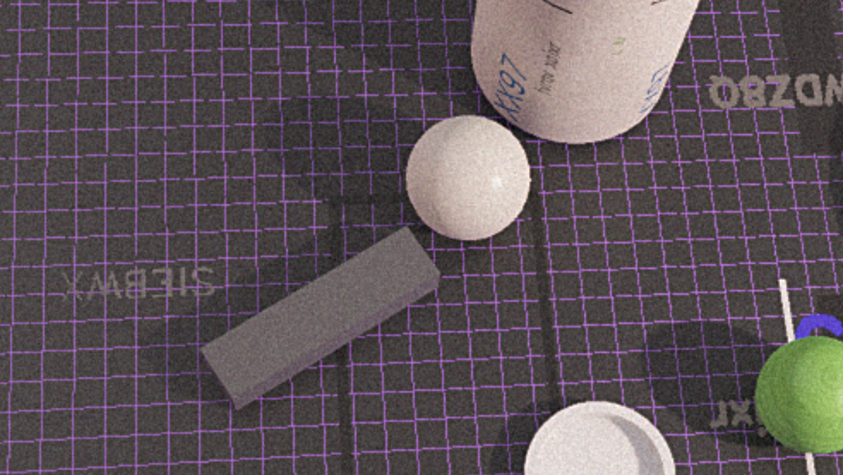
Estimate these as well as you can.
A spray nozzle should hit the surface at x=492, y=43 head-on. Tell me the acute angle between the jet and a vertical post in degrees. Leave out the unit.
90

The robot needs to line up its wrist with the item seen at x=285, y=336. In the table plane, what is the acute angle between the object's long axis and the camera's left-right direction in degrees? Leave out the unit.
34

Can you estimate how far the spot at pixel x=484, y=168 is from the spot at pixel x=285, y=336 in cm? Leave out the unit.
8.7

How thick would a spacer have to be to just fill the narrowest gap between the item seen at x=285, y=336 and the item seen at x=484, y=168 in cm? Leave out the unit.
0.6

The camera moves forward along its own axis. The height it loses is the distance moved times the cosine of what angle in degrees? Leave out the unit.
23

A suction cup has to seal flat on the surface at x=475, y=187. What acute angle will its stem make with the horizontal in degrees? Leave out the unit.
56

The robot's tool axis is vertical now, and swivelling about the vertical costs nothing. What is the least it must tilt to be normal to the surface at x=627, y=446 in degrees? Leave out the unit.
0

